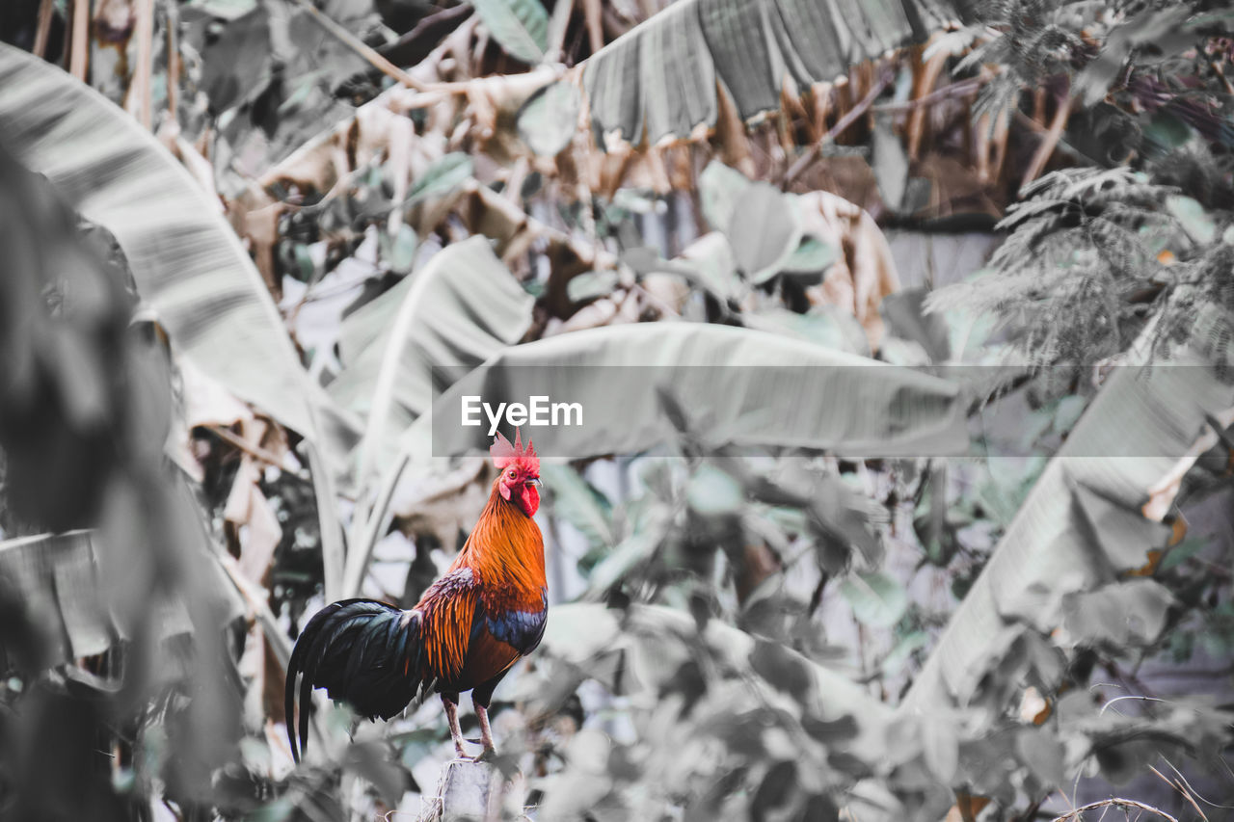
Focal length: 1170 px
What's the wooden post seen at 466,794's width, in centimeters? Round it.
11

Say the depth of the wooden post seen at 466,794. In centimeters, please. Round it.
196

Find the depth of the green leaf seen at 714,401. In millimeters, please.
2287

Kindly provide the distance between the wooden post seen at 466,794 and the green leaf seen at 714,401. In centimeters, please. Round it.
86

